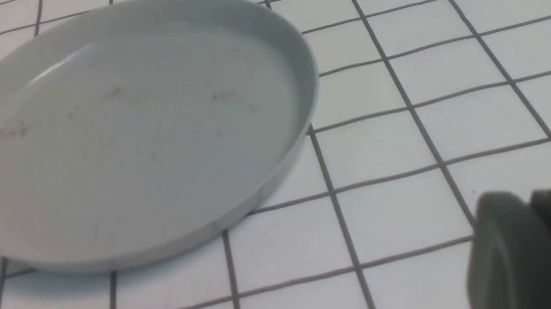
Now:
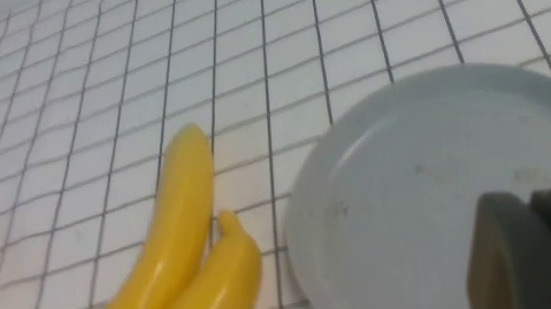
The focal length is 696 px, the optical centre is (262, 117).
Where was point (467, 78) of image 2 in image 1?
[188, 9]
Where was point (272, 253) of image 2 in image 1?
out of view
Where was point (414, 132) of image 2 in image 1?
[121, 59]
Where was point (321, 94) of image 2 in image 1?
[31, 25]
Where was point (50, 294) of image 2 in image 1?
out of view
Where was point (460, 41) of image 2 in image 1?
out of view
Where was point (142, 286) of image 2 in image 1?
out of view
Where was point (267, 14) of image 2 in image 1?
out of view
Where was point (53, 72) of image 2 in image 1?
out of view
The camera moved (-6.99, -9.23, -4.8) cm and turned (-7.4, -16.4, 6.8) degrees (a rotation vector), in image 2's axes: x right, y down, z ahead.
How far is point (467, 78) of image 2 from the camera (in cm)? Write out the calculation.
In image 1: (188, 9)
Lens distortion: small
Without the rotation = (188, 9) rotated by (7.4, 16.4, -6.8) degrees = (371, -89)
Disparity in y = -89 - 78 = -167 px
Pixels from centre = -89 - 117 = -206 px
Depth = (focal length * move down - pixels from centre * move ahead) / disparity = (696 * (-9.23) - (-206) * (-4.8)) / (-167) = (-6424.08 - 988.8) / (-167) = -7412.88 / (-167) = 44.4 cm
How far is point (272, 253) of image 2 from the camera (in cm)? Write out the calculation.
In image 1: out of view, so can't triangulate
Depth ≈ 44.6 cm
